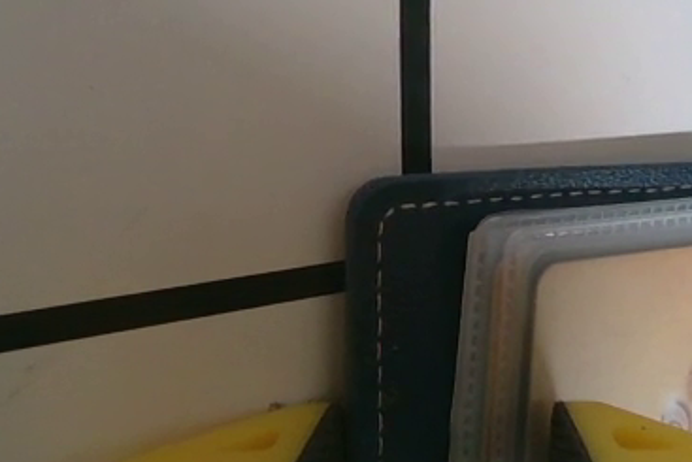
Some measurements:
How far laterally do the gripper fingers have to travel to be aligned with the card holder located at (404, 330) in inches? left 0.2 in
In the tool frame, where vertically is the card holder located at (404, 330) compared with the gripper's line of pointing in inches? up 0.6 in
